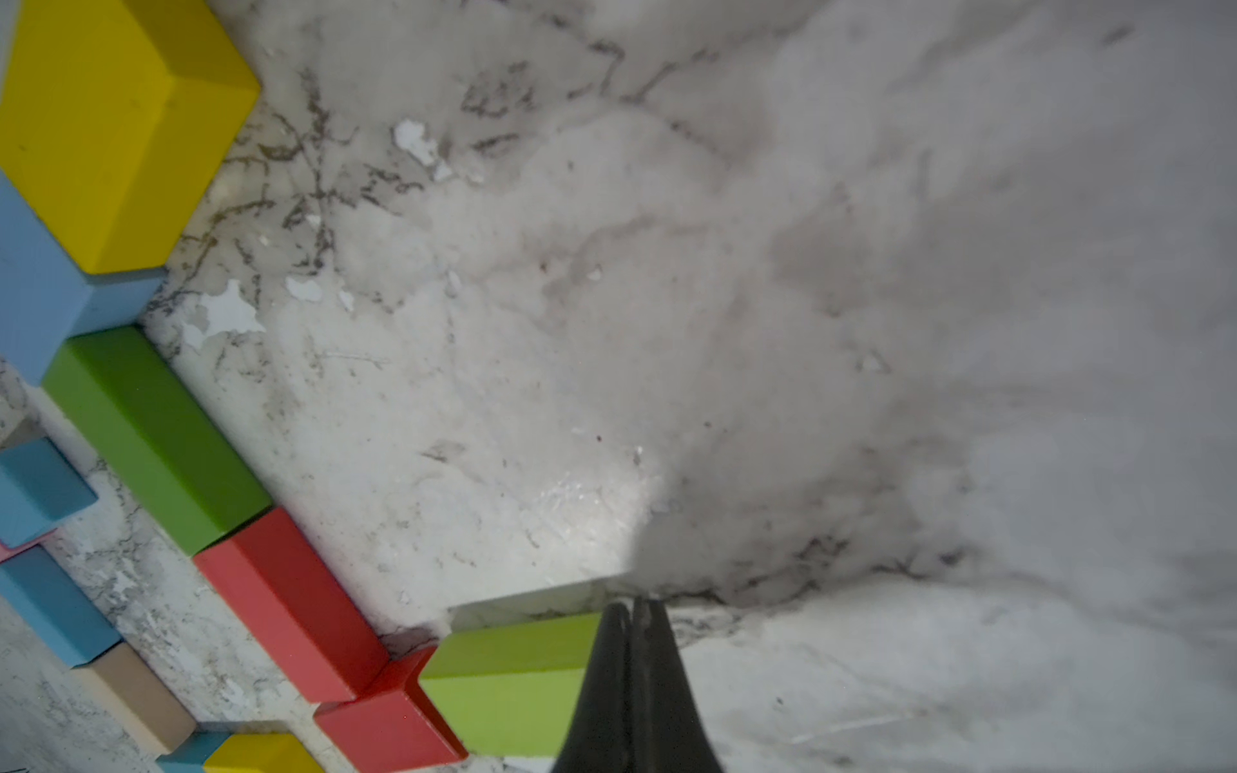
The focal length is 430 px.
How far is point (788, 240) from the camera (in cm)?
6.6
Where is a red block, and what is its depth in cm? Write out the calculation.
Location: (264, 567)
Edge pixels: (237, 533), (357, 696)
Size in pixels = sqrt((357 - 237)^2 + (696 - 533)^2) = 202 px
True size: about 5.9 cm
Distance = focal length * true size / size in pixels = 430 * 5.9 / 202 = 12.6 cm
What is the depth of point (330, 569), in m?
0.138
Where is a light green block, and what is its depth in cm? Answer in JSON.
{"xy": [500, 677], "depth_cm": 10.8}
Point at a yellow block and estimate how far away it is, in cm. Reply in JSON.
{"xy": [131, 84], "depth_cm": 7.3}
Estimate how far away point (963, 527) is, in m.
0.074
